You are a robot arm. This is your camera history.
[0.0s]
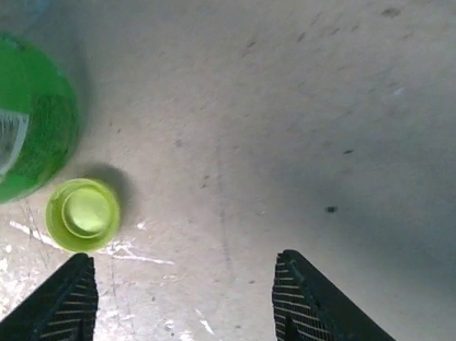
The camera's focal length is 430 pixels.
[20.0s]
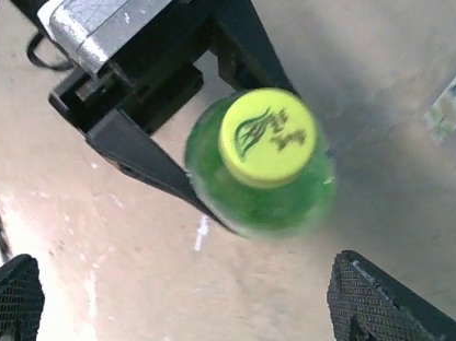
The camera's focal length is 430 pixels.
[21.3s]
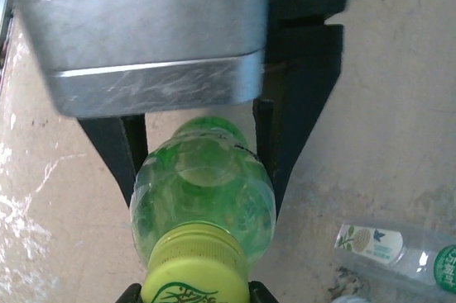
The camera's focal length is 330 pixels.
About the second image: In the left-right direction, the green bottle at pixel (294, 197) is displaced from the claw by 4.1 cm to the right.
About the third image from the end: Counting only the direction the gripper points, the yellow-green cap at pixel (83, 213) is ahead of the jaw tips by 7.1 cm.
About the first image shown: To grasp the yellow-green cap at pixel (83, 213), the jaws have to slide left.
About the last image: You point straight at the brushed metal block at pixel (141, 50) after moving 0.9 cm to the left and 6.9 cm up.
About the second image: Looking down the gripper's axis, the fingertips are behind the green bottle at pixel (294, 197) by 6.1 cm.
